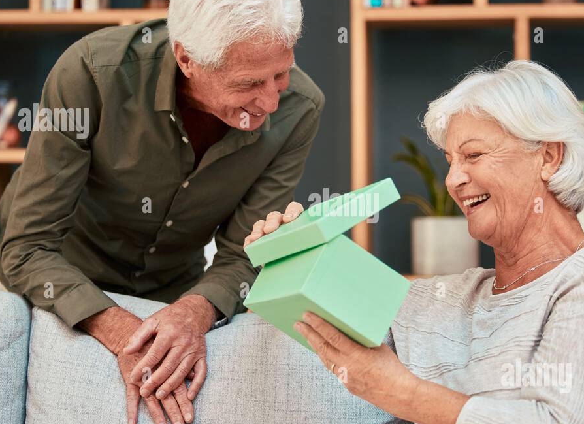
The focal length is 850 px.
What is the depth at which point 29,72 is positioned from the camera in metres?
3.32

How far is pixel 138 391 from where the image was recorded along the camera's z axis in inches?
61.1

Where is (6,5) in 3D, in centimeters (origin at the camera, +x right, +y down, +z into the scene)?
(-108, -78, 334)

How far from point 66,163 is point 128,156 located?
15 cm

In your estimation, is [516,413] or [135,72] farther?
[135,72]

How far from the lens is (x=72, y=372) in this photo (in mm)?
1596

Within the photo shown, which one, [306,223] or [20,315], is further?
[20,315]

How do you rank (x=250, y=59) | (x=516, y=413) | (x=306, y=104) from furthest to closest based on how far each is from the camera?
1. (x=306, y=104)
2. (x=250, y=59)
3. (x=516, y=413)

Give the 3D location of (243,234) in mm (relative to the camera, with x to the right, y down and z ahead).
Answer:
(-107, 50, 1914)

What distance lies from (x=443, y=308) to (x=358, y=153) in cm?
133

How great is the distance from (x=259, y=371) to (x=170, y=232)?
1.70 feet

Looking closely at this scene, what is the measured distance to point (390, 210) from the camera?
3.22m

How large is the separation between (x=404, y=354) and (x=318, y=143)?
1.73 meters

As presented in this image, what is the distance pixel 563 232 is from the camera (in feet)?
5.03

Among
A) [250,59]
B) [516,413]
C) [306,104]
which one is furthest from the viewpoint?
[306,104]

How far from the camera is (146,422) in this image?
1.54 meters

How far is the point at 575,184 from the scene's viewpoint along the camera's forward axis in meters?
1.51

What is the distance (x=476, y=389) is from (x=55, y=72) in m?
1.03

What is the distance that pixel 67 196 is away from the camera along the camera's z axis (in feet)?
5.70

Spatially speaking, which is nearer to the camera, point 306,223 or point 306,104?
point 306,223

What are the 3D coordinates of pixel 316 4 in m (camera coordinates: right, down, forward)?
(0.09, -0.78, 3.23)

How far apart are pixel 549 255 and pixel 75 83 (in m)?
0.97

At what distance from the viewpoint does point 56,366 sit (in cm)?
162
